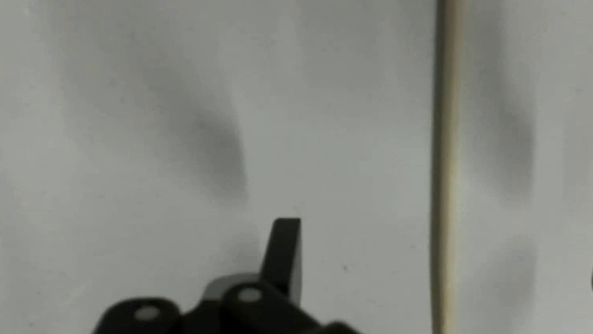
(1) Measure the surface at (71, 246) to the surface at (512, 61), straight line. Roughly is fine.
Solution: They're about 141 millimeters apart.
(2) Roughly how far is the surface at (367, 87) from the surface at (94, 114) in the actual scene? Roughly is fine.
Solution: 78 millimeters or so.
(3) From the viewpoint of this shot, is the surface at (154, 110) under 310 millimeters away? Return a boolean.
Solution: true
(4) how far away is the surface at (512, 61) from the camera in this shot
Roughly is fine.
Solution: Estimated at 162 millimeters.
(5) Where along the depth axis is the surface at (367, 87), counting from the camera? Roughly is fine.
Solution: Depth: 166 millimeters.
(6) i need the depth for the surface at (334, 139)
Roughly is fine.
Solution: Roughly 170 millimeters from the viewpoint.
